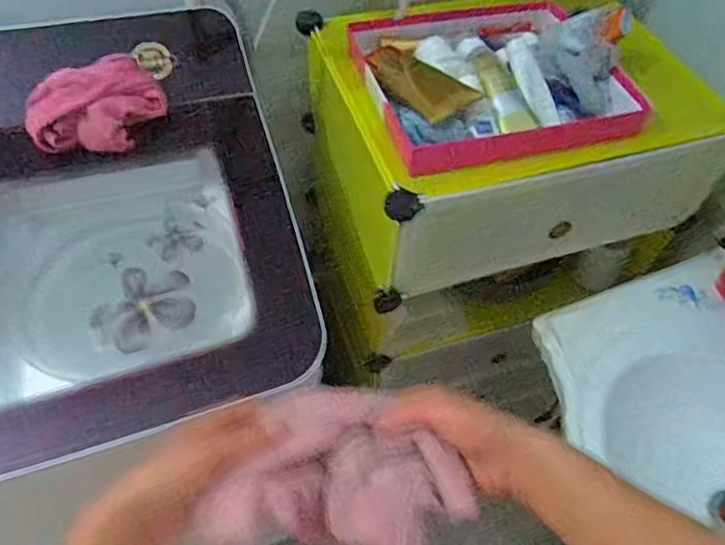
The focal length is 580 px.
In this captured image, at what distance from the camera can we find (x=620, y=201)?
0.836 m

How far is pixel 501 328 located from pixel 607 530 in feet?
1.940

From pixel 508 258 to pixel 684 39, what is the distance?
16.79 inches

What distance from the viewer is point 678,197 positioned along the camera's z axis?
783 mm

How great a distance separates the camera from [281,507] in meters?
0.391

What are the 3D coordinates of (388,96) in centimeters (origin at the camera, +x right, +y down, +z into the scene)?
(3.0, -20.1, 66.8)

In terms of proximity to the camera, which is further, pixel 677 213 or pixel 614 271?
pixel 614 271

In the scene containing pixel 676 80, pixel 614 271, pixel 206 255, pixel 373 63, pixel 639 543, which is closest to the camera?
pixel 639 543

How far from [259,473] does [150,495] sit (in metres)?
0.069

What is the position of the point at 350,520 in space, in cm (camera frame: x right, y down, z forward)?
(-0.8, 17.2, 40.3)

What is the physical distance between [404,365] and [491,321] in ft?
0.528

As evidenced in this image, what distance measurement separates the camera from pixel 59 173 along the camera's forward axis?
2.294ft

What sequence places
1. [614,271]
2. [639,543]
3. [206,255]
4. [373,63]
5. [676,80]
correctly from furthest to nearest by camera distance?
1. [614,271]
2. [676,80]
3. [373,63]
4. [206,255]
5. [639,543]

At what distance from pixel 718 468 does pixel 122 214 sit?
84.6 centimetres

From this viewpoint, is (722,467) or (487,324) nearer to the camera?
(722,467)

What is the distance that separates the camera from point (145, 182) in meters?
0.739

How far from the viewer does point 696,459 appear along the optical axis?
2.573ft

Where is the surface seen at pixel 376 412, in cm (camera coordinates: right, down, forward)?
(1.1, 10.5, 43.5)

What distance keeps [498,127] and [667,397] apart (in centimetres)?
45.3

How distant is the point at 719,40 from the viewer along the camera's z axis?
0.819 m

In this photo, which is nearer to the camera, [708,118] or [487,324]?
[708,118]

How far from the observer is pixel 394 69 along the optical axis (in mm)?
695

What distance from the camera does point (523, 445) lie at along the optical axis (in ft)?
1.327
